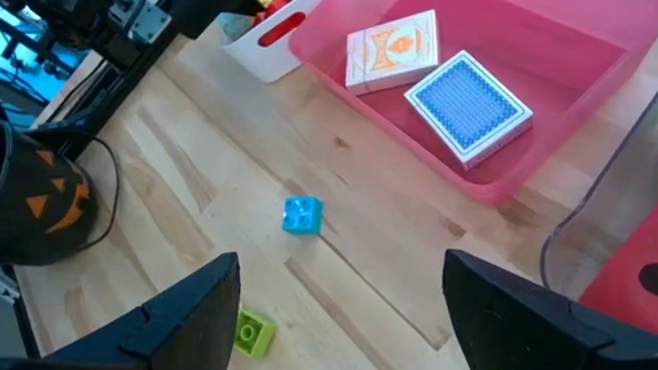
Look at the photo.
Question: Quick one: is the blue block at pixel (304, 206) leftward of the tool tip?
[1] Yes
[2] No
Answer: 1

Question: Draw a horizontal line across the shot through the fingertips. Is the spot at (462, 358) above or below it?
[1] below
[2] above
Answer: 1

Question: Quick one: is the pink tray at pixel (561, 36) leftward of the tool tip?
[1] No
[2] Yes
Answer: 1

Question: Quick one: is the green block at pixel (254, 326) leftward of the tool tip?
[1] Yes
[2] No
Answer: 1

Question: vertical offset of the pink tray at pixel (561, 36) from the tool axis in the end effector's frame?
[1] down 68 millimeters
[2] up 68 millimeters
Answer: 2

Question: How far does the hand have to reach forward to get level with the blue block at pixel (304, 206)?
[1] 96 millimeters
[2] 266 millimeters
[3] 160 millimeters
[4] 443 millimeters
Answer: 2

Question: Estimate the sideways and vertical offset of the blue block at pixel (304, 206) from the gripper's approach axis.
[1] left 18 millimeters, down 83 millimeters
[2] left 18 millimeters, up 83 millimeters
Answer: 1

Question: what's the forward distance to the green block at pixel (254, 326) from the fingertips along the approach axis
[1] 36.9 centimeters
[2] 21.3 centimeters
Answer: 2

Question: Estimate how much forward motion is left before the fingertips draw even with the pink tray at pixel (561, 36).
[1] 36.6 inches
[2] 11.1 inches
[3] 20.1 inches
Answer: 2

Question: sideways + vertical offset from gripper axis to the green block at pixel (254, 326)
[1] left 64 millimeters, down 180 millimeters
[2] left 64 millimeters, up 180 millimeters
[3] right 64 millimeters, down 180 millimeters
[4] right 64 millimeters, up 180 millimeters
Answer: 1

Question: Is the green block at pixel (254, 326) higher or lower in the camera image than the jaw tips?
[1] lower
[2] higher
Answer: 1

